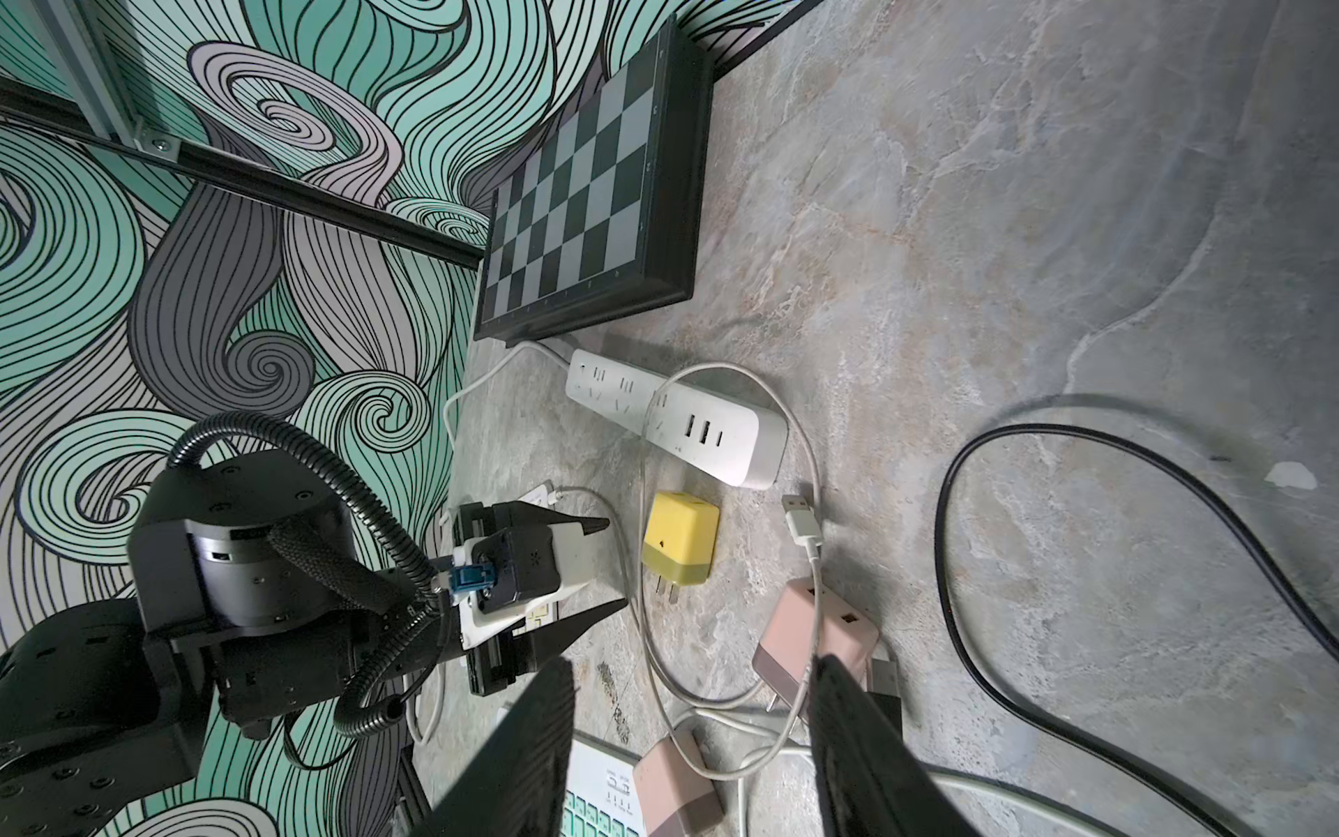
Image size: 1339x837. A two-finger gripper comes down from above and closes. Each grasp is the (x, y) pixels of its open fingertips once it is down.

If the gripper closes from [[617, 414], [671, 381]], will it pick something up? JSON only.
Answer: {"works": false, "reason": "too_narrow"}

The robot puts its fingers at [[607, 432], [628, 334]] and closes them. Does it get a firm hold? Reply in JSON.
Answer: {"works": false, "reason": "off_balance"}

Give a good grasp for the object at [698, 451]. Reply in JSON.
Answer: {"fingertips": [[647, 448], [668, 360]]}

